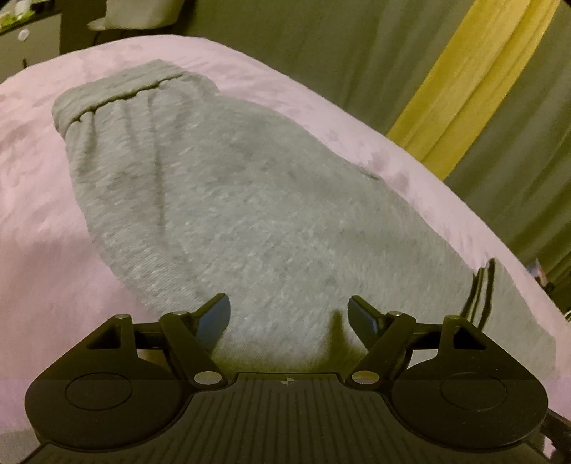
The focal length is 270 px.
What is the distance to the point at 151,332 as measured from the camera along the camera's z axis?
0.269ft

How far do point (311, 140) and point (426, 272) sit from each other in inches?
6.57

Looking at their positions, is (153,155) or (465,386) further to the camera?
(153,155)

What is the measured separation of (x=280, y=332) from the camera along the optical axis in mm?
157

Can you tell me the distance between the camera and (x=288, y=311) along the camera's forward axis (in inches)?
6.54

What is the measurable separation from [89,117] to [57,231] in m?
0.088

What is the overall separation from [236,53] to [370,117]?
795mm

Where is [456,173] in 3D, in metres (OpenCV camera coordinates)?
(0.760, -0.270, 1.000)

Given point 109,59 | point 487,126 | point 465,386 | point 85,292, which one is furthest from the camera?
point 487,126

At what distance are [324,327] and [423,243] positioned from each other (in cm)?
13.8

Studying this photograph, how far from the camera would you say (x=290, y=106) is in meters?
0.370

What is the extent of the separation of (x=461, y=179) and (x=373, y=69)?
62.0 cm

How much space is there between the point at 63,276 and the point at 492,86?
1278mm

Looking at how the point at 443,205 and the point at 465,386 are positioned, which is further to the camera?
the point at 443,205

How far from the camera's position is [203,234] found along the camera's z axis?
17.1 centimetres

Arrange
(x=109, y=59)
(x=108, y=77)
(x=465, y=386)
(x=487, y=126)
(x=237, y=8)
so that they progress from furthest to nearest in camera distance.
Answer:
1. (x=237, y=8)
2. (x=487, y=126)
3. (x=109, y=59)
4. (x=108, y=77)
5. (x=465, y=386)

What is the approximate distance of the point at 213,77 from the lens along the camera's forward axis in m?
0.350

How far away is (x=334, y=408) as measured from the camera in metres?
0.050

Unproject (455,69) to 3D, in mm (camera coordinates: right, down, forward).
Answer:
(673, -654, 750)

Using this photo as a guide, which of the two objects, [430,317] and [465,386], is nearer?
[465,386]

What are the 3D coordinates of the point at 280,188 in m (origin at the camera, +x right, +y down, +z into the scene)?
(-0.005, -0.037, 0.219)

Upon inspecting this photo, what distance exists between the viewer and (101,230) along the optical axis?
0.130 meters

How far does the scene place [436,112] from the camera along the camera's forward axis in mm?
899
